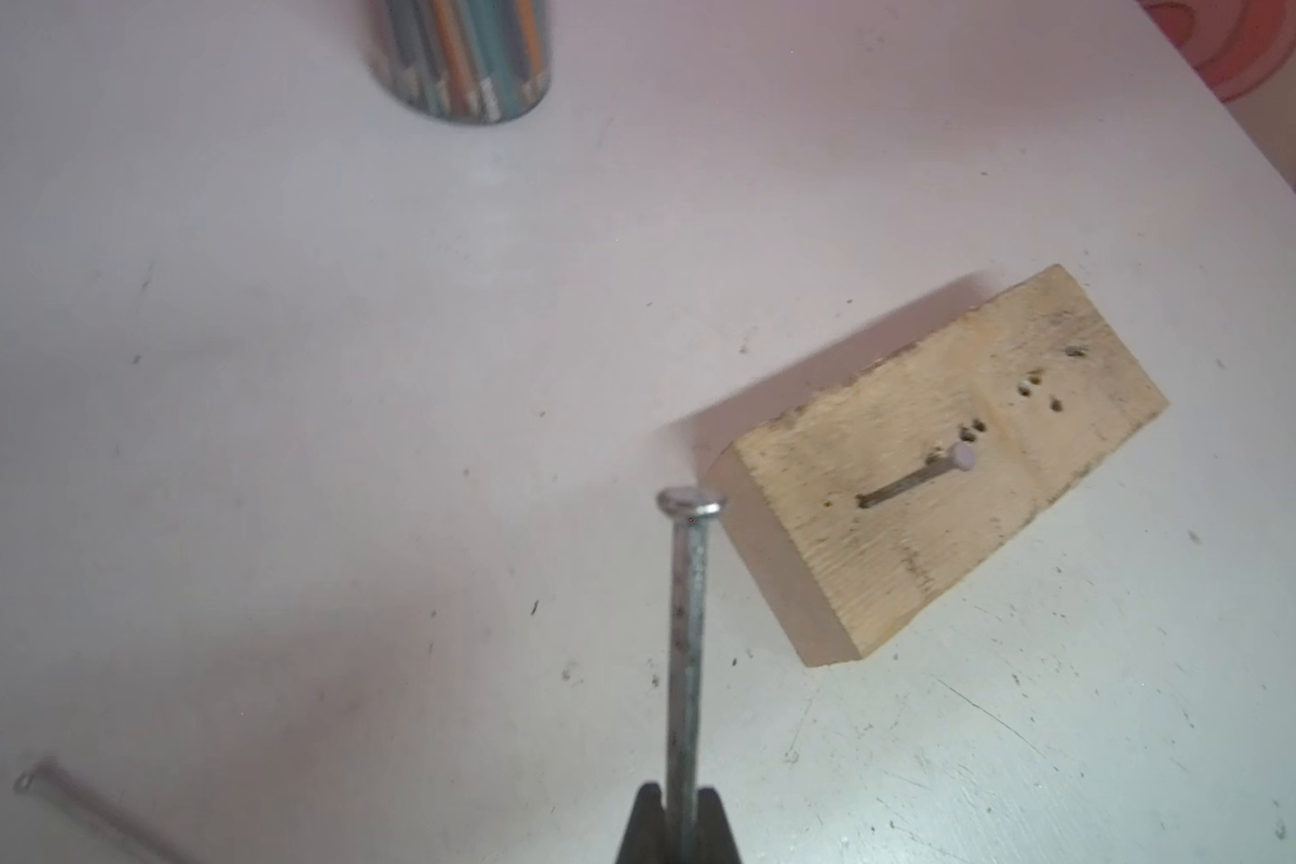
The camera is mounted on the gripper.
Q1. Tell me how wide the wooden board is. Use inches.
A1. 3.1 inches

Q2. Measure the straight-line distance from the thin grey steel nail near 49,782 to the wooden board near 1028,381. Use inches.
A2. 13.7 inches

